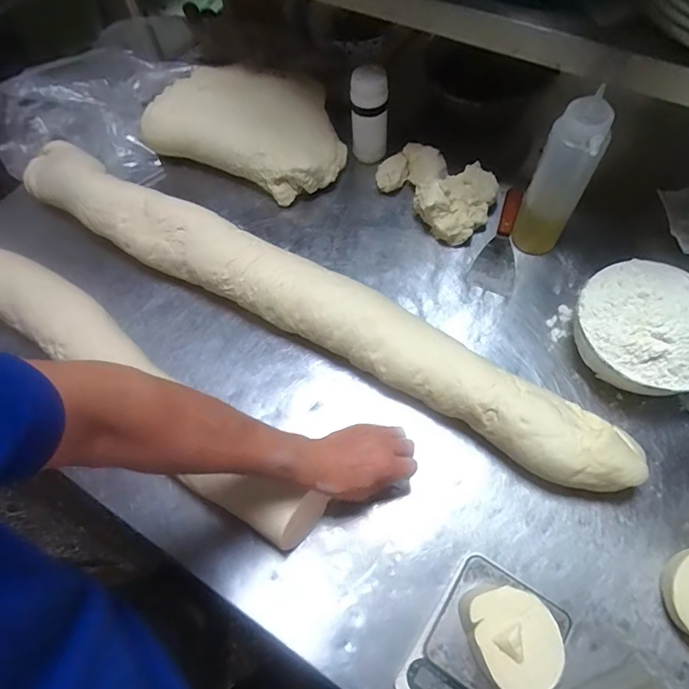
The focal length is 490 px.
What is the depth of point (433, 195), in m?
0.78
